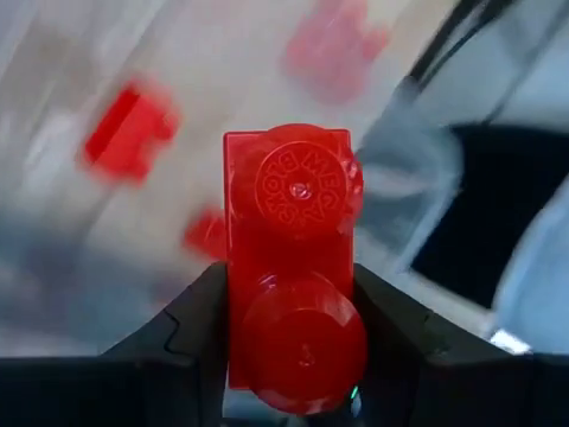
Question: Between the point at (346, 87) and the point at (30, 142), which is nearer the lens?
Answer: the point at (30, 142)

Question: Between the point at (277, 173) and the point at (40, 69), which is nearer the lens?
Answer: the point at (277, 173)

Question: Between the point at (199, 224) and the point at (320, 154), which is nearer the lens?
Answer: the point at (320, 154)

Question: Along the viewing direction, how far away is the point at (166, 88), in millimetres?
Answer: approximately 272 millimeters

Question: For the log: distance between the point at (199, 224) and the point at (320, 154), in millimetres?
Answer: approximately 267 millimeters

